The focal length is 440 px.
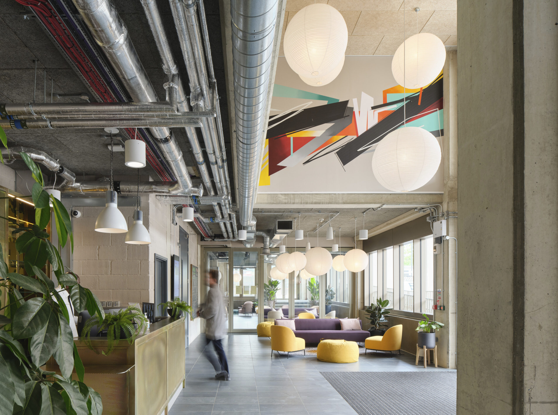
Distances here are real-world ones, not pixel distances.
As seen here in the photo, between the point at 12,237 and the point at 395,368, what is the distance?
7043 millimetres

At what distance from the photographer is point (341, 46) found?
3209 mm

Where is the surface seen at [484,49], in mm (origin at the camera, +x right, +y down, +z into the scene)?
(670, -515, 1418)

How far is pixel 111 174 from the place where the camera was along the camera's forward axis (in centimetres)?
589

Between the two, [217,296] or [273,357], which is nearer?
[217,296]

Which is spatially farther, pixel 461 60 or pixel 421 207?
pixel 421 207

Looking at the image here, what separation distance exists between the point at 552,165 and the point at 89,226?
24.3ft

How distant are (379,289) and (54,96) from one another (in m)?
11.2

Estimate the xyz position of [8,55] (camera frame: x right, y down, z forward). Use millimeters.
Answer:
(-2335, -1309, 3756)

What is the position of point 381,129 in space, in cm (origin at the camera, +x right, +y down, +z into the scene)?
(192, -146, 813)

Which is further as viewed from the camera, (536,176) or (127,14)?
(127,14)

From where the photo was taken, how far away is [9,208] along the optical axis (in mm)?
6320

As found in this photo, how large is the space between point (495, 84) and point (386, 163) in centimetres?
292

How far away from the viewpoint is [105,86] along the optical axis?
3.94 metres

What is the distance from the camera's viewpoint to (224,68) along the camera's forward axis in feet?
13.2

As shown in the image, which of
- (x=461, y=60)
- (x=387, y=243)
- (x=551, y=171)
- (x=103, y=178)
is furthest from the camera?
(x=387, y=243)

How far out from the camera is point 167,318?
6.20 metres

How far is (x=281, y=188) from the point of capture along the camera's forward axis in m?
8.16

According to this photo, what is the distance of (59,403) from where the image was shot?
1067 millimetres

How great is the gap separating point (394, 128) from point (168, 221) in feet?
16.3

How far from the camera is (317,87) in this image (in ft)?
26.2

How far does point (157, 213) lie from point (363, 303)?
8773 mm

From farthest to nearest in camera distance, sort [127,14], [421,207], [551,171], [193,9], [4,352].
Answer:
[421,207], [127,14], [193,9], [551,171], [4,352]
